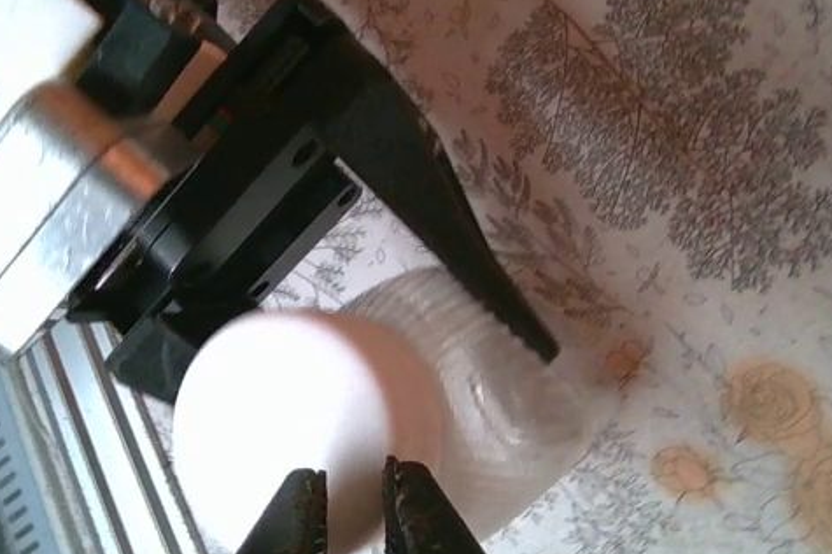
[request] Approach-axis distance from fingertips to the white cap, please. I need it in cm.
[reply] 0.8 cm
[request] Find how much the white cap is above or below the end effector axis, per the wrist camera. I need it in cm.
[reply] 1.3 cm up
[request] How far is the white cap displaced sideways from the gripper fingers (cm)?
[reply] 0.4 cm left
